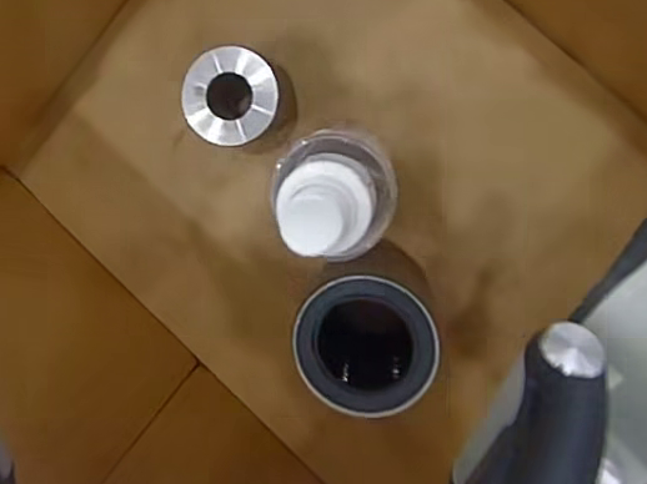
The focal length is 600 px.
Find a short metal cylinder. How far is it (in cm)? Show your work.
Location: (234, 95)
Endpoints: (196, 134), (268, 62)
Size in the image = sqrt((268 - 196)^2 + (134 - 62)^2) = 102 px
Physical size ≈ 3.9 cm
Depth = focal length * physical size / size in the image = 600 * 3.9 / 102 = 22.9 cm
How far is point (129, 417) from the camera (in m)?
0.228
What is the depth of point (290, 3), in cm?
26.8
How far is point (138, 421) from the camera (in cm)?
23.0
